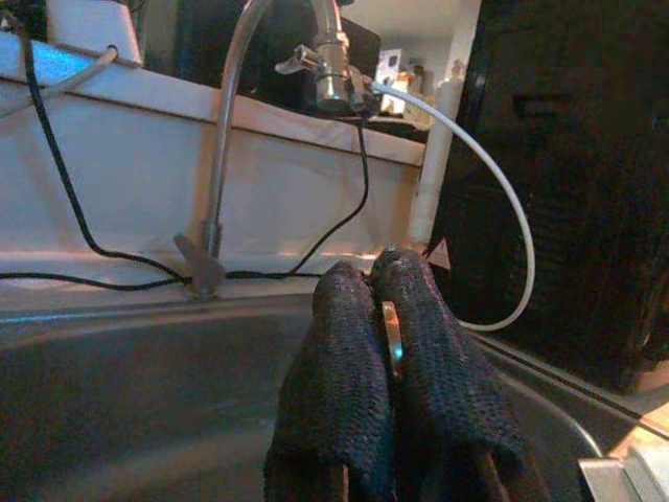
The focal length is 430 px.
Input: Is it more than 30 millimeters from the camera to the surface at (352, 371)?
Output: Yes
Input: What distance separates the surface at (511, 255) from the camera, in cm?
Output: 51.6
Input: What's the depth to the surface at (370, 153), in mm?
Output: 641
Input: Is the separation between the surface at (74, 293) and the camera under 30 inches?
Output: Yes
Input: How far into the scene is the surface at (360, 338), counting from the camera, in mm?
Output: 68
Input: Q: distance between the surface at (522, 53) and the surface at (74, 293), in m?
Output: 0.572
